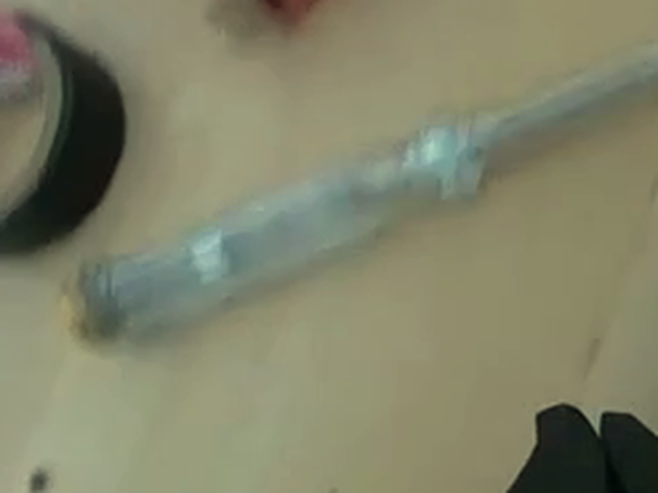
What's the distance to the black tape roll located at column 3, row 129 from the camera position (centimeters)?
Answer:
18.2 cm.
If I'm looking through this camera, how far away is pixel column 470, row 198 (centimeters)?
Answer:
13.6 cm.
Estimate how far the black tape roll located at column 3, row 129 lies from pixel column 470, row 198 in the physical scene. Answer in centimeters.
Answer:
9.5 cm.
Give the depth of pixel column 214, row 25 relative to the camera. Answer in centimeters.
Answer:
16.6 cm.
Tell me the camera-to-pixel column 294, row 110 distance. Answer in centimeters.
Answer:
15.5 cm.
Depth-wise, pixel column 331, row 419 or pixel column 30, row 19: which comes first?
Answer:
Pixel column 331, row 419.
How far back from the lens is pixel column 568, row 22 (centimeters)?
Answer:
13.7 cm.
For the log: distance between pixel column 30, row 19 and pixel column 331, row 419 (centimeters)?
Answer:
9.0 cm.
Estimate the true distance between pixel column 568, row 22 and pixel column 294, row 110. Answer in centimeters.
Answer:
4.9 cm.
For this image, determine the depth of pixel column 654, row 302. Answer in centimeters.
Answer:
12.0 cm.
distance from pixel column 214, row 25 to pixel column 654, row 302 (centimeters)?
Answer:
9.4 cm.
